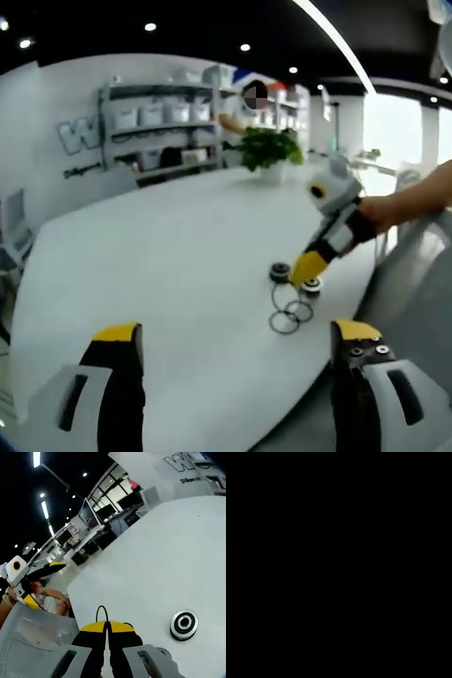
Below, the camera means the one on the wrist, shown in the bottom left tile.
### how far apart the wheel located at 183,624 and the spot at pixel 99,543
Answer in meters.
2.914 m

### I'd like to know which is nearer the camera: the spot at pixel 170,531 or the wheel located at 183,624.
the wheel located at 183,624

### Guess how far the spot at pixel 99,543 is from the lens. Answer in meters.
2.875 m

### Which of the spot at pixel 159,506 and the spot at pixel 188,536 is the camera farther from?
the spot at pixel 159,506

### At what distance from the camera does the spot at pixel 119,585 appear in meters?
0.263 m

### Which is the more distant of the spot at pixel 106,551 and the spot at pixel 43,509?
the spot at pixel 43,509

